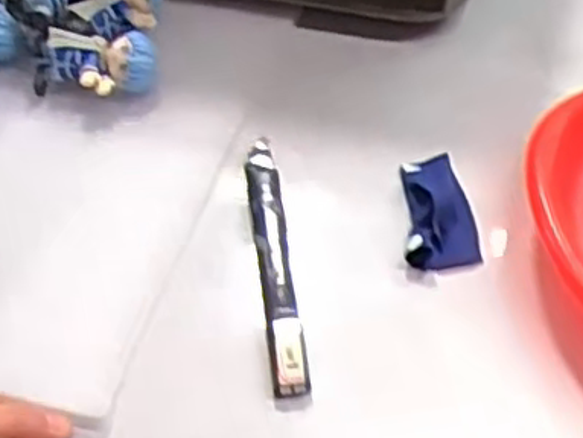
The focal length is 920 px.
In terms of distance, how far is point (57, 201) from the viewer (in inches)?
17.19

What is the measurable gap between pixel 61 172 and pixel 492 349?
219mm

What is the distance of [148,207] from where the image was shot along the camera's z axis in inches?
16.87

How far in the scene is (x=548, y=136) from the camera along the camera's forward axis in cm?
42.3

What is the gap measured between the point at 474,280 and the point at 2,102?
0.255m

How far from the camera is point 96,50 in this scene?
45.7cm

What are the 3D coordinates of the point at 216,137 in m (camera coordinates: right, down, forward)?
(-0.036, -0.039, 0.450)

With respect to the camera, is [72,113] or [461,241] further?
[72,113]

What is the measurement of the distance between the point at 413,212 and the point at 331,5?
14.5 cm

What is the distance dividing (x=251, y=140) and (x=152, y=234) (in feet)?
0.220

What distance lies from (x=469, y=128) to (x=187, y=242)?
0.540ft

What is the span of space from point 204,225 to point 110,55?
10.3 centimetres

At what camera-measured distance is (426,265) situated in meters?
0.399

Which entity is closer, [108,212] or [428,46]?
[108,212]

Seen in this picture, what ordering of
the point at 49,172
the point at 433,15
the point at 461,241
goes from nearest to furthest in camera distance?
the point at 461,241 < the point at 49,172 < the point at 433,15

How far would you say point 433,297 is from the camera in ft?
1.293

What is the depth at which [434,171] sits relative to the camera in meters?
0.430

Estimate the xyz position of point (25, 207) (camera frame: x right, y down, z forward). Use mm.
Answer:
(-127, -5, 437)

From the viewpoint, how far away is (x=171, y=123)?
457 mm

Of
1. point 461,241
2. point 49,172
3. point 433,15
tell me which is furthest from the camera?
point 433,15

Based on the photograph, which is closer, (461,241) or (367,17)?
(461,241)

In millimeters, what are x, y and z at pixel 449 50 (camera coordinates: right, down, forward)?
(83, -88, 496)

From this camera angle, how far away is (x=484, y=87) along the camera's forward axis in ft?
1.602
